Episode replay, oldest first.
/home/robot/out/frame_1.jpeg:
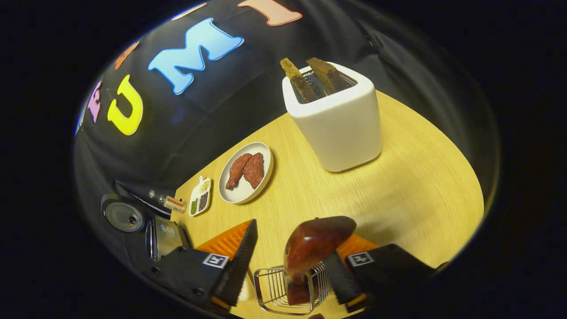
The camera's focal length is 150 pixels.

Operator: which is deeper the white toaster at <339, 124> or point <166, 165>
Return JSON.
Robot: {"answer": "point <166, 165>"}
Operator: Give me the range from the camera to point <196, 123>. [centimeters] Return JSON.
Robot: {"answer_cm": 49.5}
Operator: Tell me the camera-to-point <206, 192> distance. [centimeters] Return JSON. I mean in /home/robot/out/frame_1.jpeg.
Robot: {"answer_cm": 45.2}
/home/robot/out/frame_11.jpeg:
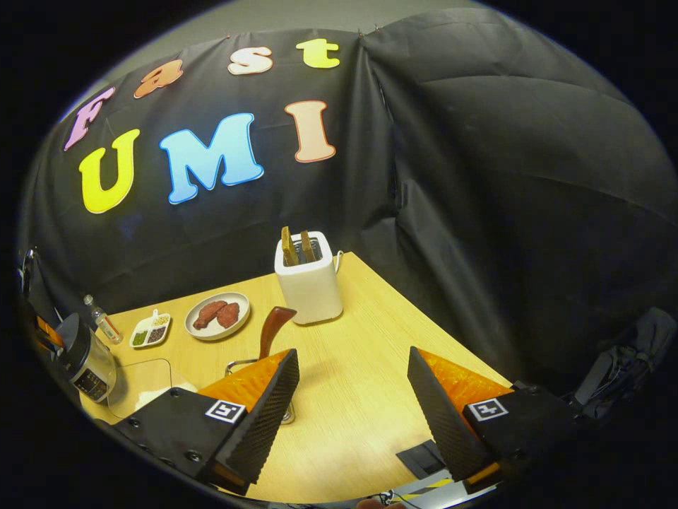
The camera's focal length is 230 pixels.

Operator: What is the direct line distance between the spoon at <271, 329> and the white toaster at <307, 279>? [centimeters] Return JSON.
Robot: {"answer_cm": 16.5}
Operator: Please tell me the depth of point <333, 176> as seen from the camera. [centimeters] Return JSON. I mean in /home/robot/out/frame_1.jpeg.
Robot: {"answer_cm": 25.1}
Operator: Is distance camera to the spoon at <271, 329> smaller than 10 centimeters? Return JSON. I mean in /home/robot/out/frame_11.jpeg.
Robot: {"answer": false}
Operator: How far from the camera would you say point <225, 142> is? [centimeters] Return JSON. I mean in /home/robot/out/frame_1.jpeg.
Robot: {"answer_cm": 59.5}
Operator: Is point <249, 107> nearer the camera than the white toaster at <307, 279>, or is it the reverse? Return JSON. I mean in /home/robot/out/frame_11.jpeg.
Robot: {"answer": "white toaster at <307, 279>"}
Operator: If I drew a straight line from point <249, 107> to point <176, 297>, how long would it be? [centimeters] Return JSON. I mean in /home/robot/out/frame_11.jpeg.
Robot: {"answer_cm": 85.5}
